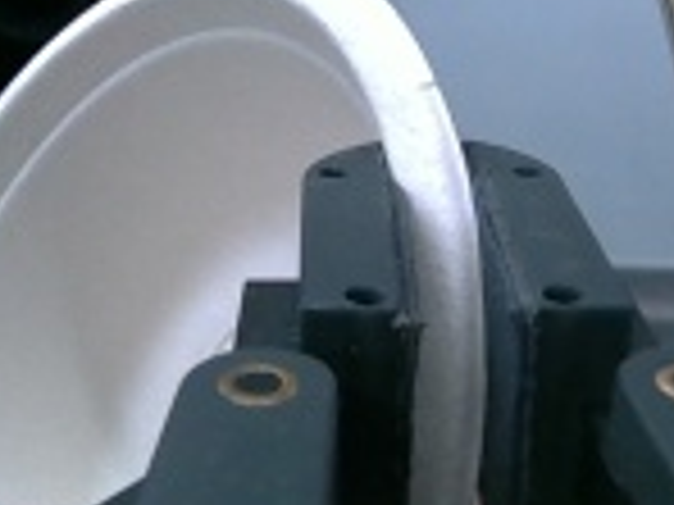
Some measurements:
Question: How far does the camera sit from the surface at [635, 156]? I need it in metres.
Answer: 1.700 metres

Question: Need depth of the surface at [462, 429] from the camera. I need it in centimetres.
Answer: 9.2 centimetres

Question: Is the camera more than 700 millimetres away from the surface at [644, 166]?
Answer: yes

